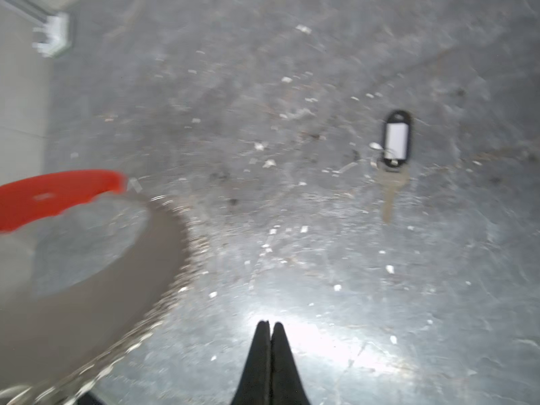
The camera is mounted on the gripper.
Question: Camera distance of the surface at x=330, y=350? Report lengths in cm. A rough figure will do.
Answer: 22 cm.

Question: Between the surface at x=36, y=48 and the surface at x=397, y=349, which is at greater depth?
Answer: The surface at x=36, y=48.

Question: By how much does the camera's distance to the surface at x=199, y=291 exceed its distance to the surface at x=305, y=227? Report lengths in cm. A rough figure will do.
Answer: 6 cm.

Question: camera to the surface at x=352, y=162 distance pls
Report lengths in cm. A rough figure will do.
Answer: 22 cm.

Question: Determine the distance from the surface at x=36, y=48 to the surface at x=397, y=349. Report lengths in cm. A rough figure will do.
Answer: 92 cm.

